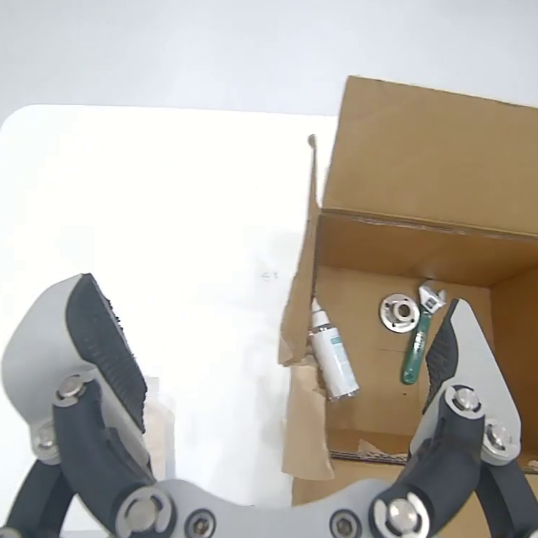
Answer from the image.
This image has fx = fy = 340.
> Let's figure out how wide the round metal flange at (398, 312) is. In centimeters, please.
5.1
> From the camera, how far is the round metal flange at (398, 312) in centimeters?
42.8
> How far is the small bottle at (341, 388) from me, looking through this camera in centimeters?
35.2
> Next, the distance between the small bottle at (341, 388) and the round metal flange at (398, 312). In centimeters, please.
13.6
